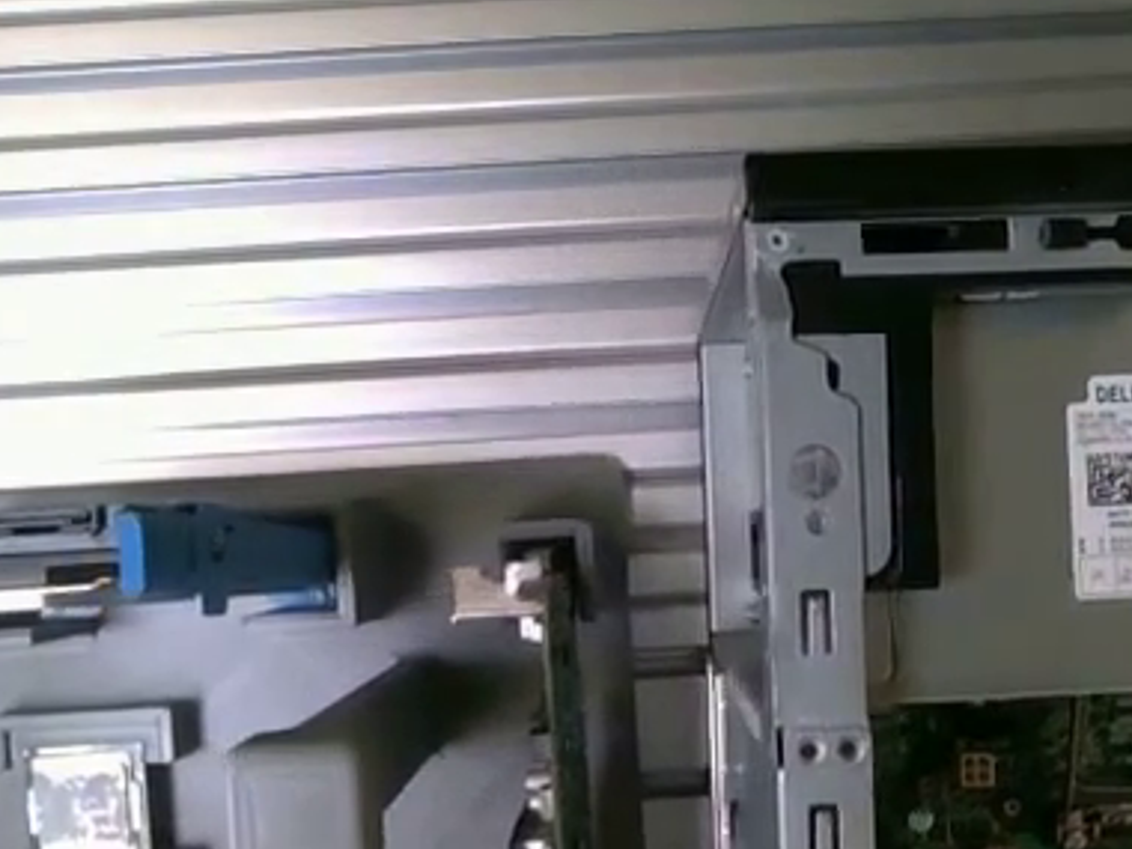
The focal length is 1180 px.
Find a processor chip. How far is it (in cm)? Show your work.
Location: (87, 799)
Edges: (28, 805), (144, 805)
Size in pixels = 144 − 28 = 116 px
Real size ≈ 3.6 cm
Depth = focal length × real size / size in pixels = 1180 × 3.6 / 116 = 36.6 cm
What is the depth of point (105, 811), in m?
0.36
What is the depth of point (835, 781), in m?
0.21
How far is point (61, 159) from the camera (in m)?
0.38
